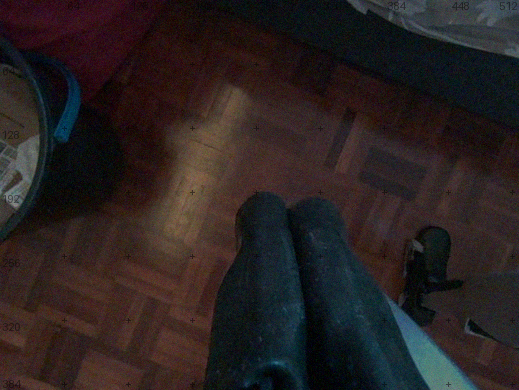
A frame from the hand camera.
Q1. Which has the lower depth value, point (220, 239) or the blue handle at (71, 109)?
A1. The blue handle at (71, 109)

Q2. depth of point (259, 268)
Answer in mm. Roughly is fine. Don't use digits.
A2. Sixty-three millimetres

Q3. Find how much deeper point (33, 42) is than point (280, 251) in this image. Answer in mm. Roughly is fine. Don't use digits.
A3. Three hundred ninety-three millimetres

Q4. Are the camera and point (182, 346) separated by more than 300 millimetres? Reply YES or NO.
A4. YES

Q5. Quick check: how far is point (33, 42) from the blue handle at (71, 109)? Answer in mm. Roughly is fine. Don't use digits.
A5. One hundred fifty millimetres

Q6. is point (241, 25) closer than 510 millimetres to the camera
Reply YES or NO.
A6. NO

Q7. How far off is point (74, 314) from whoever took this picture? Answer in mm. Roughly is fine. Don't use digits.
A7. Six hundred ninety-four millimetres

